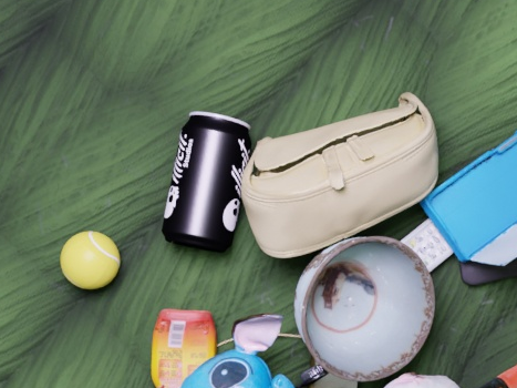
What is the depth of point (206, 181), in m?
1.106
